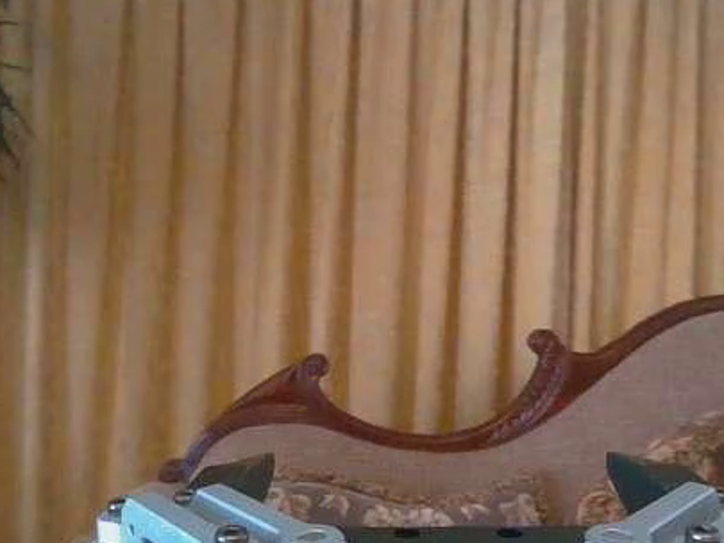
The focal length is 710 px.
Does point (424, 463) sit beyond the 3 feet mark from the camera?
Options: No | Yes

Yes

How far away from the viewer does point (553, 167) sit?
Options: 4 feet | 7 feet

7 feet

Can you estimate how far point (399, 304) is from point (272, 18)?
Options: 3 feet | 9 feet | 7 feet | 5 feet

3 feet

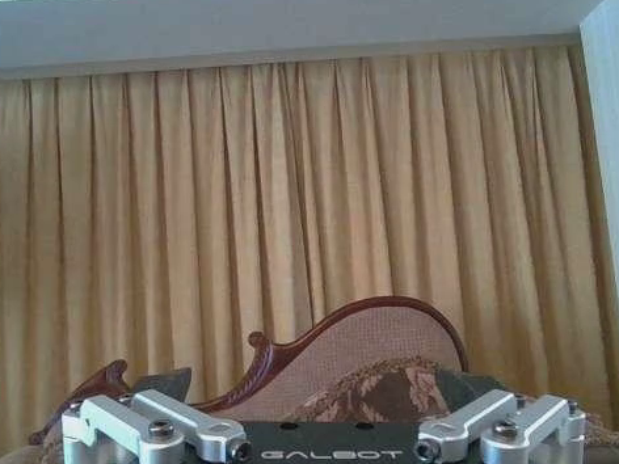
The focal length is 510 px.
Does point (134, 207) sit beyond the 15 feet mark from the camera?
Options: No | Yes

No

How far away from the viewer does point (43, 160) sit?
Options: 5 feet | 9 feet

9 feet

Can you estimate how far point (276, 397) is from point (83, 46)?
Options: 6 feet | 9 feet

6 feet

